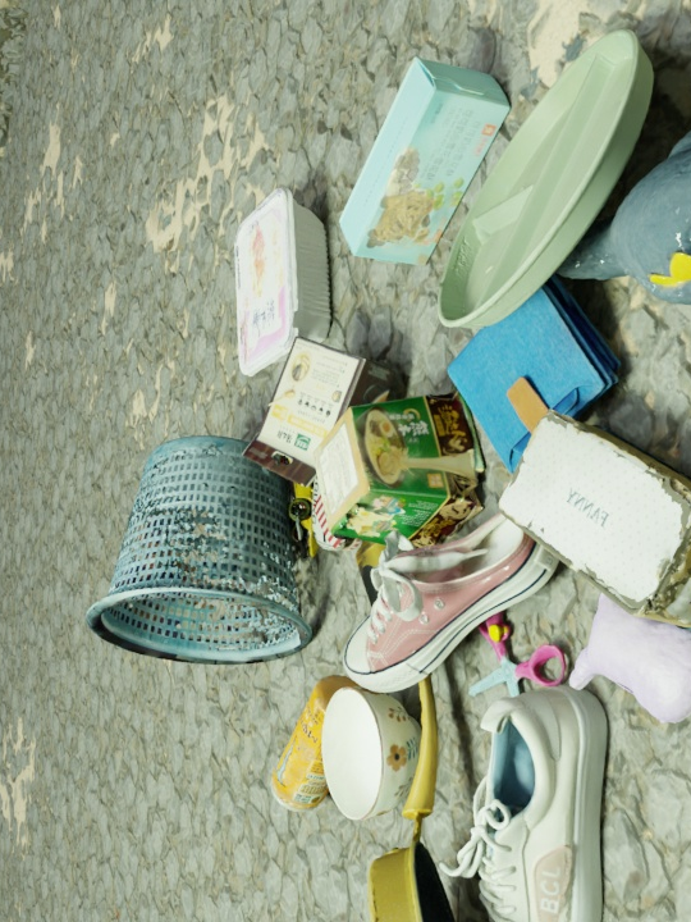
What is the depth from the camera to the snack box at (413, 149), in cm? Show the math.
Edges: (468, 69), (380, 260)
Actual size across the line of sight: about 17.8 cm
Apparent size = sqrt((468 - 380)^2 + (260 - 69)^2) = 210 px
Focal length: about 1170 px
Distance from the camera = focal length * actual size / apparent size = 1170 * 17.8 / 210 = 99.2 cm
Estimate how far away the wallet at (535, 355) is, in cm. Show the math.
Edges: (473, 415), (594, 326)
Actual size across the line of sight: about 11.0 cm
Apparent size = sqrt((594 - 473)^2 + (415 - 326)^2) = 150 px
Distance from the camera = focal length * actual size / apparent size = 1170 * 11.0 / 150 = 85.8 cm
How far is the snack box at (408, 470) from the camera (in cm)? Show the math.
Edges: (315, 470), (484, 470)
Actual size across the line of sight: about 14.2 cm
Apparent size = 484 - 315 = 169 px
Distance from the camera = focal length * actual size / apparent size = 1170 * 14.2 / 169 = 98.3 cm
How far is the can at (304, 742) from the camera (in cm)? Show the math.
Edges: (327, 676), (295, 810)
Actual size across the line of sight: about 13.3 cm
Apparent size = sqrt((327 - 295)^2 + (810 - 676)^2) = 138 px
Distance from the camera = focal length * actual size / apparent size = 1170 * 13.3 / 138 = 112.8 cm
